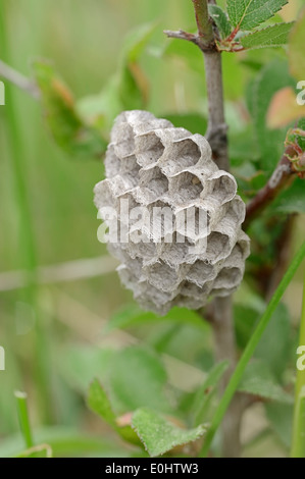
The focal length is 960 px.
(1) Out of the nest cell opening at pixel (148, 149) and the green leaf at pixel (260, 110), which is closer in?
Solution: The nest cell opening.
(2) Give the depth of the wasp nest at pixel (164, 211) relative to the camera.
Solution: 5.8 inches.
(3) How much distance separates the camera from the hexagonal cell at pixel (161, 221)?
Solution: 5.8 inches.
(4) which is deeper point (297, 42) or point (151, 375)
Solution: Point (151, 375).
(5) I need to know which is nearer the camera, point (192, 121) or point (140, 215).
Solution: Point (140, 215).
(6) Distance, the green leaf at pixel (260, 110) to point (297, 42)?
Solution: 2.3 inches.
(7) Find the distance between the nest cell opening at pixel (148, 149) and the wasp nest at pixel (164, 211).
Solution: 0.4 inches.
